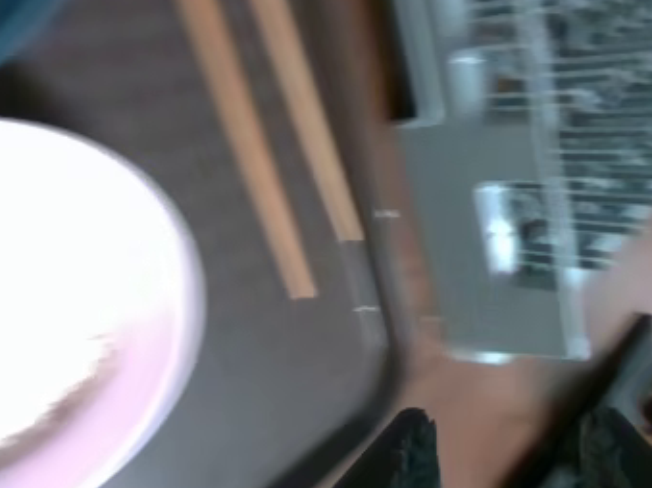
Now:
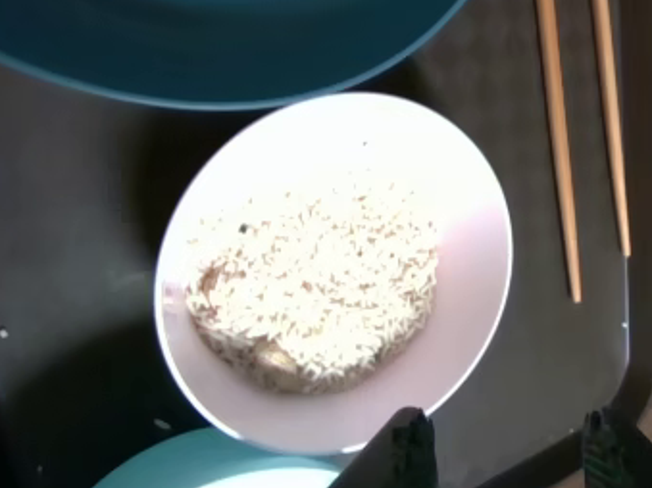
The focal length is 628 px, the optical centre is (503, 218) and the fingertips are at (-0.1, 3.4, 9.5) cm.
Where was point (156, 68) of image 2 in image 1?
out of view
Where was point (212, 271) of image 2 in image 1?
out of view
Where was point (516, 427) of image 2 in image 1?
[263, 440]
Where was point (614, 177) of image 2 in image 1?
[312, 164]
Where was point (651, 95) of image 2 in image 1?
[336, 75]
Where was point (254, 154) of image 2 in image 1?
out of view
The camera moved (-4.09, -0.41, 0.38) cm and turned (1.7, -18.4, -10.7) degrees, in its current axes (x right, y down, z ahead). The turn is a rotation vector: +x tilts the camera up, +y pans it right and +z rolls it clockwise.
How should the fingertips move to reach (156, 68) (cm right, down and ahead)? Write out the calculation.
Same point in image 1: out of view, so can't triangulate
Depth by eye ≈ 17.1 cm
Right of the camera ≈ -9.6 cm
Down from the camera ≈ -4.1 cm
From the fingertips = (right, down, depth) - fingertips = (-9.6, -4.1, 17.1) - (-0.1, 3.4, 9.5) = (-9.5, -7.5, 7.6) cm
Would closing now pinch that exact spot? no
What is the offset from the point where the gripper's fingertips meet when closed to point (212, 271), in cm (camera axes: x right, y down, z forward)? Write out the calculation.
Same point in image 1: out of view, so can't triangulate
Depth by eye ≈ 20.5 cm
Right of the camera = (x - centre x) * depth / focal length = (212 - 503) * 20.5 / 628 = -9.5 cm
Down from the camera = (y - centre y) * depth / focal length = (271 - 218) * 20.5 / 628 = 1.7 cm
From the fingertips = (right, down, depth) - fingertips = (-9.5, 1.7, 20.5) - (-0.1, 3.4, 9.5) = (-9.4, -1.7, 11.0) cm
Would closing now pinch that exact spot? no
